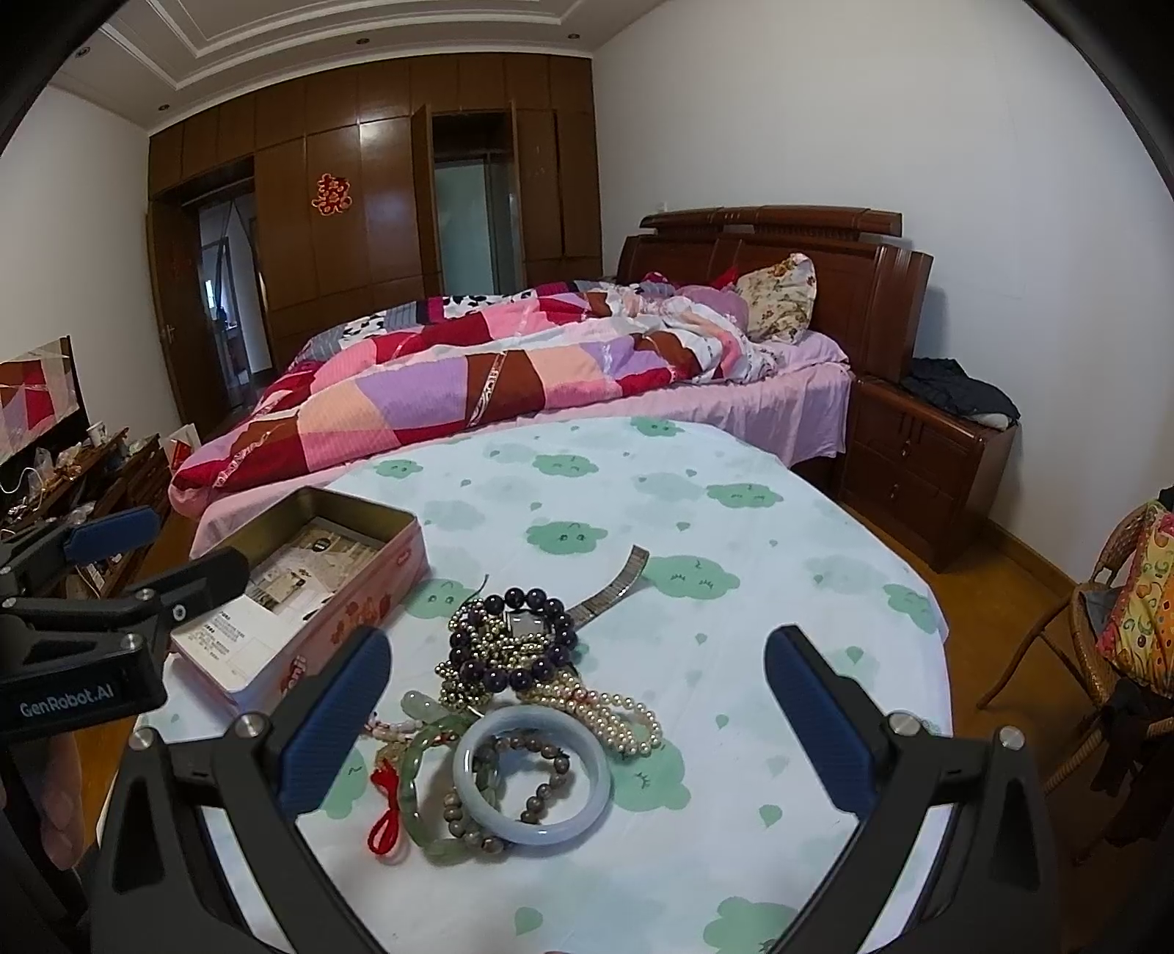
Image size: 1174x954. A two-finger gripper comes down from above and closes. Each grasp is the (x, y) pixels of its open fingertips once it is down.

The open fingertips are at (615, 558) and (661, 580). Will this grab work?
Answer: Yes

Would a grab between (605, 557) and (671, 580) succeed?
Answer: Yes

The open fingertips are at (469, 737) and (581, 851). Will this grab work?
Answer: Yes

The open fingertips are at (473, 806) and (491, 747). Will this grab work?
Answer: No

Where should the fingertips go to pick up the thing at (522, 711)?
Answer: [[449, 761], [610, 804]]

